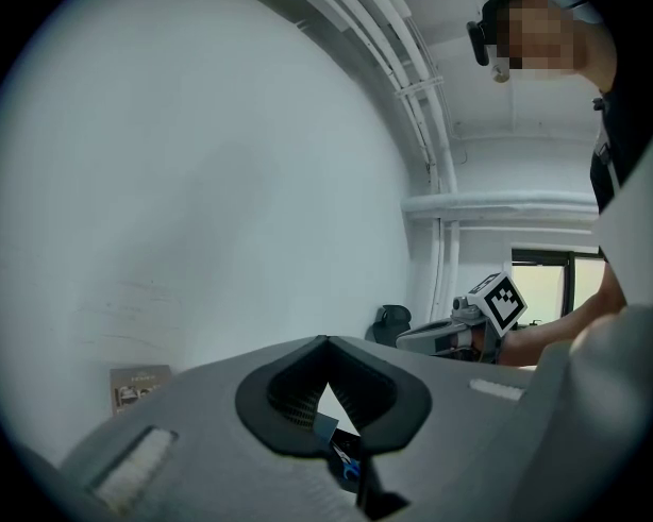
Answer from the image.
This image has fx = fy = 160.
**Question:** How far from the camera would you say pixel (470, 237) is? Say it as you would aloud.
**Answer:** One hundred forty-four centimetres

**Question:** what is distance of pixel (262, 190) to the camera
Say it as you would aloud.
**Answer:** Forty-nine centimetres

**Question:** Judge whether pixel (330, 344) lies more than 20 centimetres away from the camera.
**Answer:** Nope

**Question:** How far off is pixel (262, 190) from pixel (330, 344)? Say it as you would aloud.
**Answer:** Fifty-three centimetres

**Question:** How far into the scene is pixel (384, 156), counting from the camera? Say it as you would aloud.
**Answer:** One hundred twenty-one centimetres

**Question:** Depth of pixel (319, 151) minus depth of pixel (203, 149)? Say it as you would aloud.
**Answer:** Thirty-three centimetres

